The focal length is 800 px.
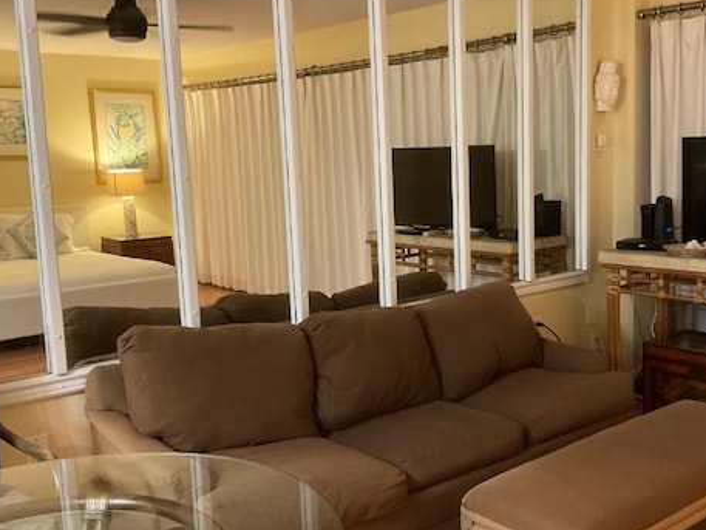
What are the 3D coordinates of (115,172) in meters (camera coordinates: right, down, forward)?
(-0.94, -0.37, 3.22)

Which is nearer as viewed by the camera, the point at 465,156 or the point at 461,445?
the point at 461,445

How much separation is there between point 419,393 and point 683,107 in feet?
8.04

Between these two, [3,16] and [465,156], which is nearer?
[3,16]

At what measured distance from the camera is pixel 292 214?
140 inches

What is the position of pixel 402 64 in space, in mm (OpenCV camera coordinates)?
(248, -1003, 3966)

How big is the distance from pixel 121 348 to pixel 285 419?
620 mm

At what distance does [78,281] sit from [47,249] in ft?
0.65

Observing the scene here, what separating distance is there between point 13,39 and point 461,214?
2.22 metres

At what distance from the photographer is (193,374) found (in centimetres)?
279

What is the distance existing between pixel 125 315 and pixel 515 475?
1691 mm

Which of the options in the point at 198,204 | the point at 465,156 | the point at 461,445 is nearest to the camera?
the point at 461,445

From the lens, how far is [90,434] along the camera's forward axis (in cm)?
310

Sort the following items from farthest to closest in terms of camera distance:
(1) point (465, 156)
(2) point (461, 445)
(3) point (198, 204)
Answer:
(1) point (465, 156)
(3) point (198, 204)
(2) point (461, 445)

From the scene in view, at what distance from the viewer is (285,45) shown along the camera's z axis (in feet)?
11.3

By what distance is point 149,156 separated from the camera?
331cm

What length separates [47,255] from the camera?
3.00m

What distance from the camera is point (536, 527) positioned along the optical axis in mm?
2161

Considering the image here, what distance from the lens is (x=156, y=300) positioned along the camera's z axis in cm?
334

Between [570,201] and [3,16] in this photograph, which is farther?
[570,201]

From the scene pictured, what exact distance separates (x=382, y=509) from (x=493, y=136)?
8.39 feet

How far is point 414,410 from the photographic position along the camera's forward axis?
3144 millimetres

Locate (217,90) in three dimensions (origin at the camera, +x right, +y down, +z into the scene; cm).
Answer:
(-58, -75, 346)
